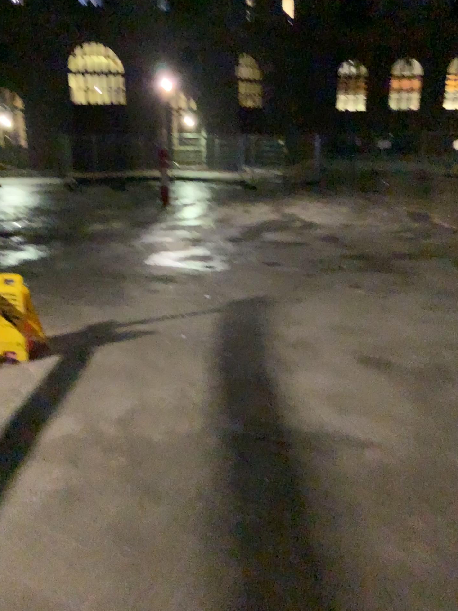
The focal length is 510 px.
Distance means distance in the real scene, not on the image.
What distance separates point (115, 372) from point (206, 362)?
0.67 meters

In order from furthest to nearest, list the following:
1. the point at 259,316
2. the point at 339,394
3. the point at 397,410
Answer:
the point at 259,316, the point at 339,394, the point at 397,410

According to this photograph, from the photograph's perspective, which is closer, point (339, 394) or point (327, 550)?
point (327, 550)

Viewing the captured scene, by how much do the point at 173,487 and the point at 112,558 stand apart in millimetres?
473

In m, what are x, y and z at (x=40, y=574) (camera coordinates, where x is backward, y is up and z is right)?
(-2.04, -1.07, -0.75)

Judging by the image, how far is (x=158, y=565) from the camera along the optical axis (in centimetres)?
208

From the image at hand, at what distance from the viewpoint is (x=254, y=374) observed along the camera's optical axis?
11.9ft

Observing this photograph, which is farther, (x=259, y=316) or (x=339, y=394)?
(x=259, y=316)

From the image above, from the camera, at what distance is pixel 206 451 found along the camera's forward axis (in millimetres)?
2789

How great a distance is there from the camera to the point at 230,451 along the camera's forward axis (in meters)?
2.78

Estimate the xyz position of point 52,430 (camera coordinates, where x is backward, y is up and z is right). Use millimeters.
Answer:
(-2998, -728, -1033)

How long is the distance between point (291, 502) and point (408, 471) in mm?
662

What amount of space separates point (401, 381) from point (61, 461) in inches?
87.3

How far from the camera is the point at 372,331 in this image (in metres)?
4.39

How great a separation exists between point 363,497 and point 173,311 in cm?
289

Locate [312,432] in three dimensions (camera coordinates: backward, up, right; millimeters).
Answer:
(-2939, -727, 479)

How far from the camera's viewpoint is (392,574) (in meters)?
2.02

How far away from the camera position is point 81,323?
4.61 meters

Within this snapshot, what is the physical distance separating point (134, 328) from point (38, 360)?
0.89 meters

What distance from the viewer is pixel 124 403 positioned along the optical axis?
10.8 ft

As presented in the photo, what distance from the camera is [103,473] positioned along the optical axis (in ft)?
8.60

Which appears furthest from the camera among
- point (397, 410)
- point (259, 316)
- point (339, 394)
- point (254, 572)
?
point (259, 316)
